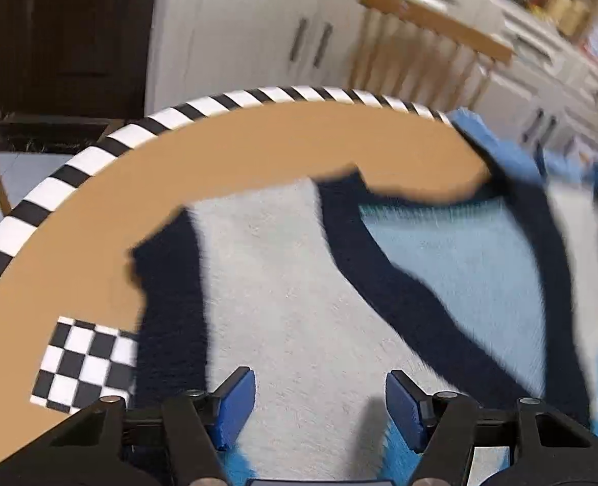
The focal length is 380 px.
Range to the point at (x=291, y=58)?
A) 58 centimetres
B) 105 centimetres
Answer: B) 105 centimetres
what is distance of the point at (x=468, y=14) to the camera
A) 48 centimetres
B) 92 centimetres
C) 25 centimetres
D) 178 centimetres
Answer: B) 92 centimetres
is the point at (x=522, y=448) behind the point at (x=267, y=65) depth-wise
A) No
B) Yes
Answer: A) No
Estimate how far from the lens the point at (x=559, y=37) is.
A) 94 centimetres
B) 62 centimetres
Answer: A) 94 centimetres
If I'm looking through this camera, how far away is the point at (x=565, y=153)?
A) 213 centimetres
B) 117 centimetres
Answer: B) 117 centimetres
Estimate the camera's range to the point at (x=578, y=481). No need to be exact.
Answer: 5 centimetres.
